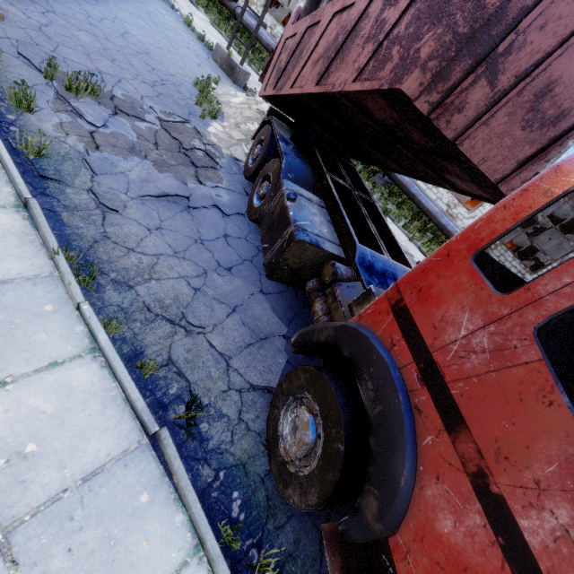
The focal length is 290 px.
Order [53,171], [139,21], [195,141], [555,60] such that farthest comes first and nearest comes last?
[139,21]
[195,141]
[53,171]
[555,60]

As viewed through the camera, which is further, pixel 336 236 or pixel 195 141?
pixel 195 141

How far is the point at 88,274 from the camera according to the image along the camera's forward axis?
329cm

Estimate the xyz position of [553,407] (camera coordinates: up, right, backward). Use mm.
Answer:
(-557, 1231, -1324)

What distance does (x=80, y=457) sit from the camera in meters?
2.33

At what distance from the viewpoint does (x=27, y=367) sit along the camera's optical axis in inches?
97.7

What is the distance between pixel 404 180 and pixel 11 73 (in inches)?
542

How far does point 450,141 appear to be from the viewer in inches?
127

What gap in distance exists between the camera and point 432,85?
2740 mm

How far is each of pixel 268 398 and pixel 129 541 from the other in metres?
1.83

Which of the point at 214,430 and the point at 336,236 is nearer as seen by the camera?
the point at 214,430

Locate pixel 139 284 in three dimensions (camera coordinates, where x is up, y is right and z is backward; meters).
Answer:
(0.03, -1.84, -3.59)

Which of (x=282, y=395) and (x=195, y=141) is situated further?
(x=195, y=141)

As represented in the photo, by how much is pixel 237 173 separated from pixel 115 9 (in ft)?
24.3

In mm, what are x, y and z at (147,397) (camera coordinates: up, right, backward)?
(-1108, -1395, -2871)

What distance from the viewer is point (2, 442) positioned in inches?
84.1

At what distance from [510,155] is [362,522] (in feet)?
13.5

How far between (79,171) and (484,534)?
5.60m

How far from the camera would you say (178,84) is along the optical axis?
810 cm

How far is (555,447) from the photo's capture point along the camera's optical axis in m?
1.29

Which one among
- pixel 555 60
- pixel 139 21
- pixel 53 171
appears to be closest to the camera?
pixel 555 60

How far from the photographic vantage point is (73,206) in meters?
3.73

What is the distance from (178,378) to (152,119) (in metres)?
5.69
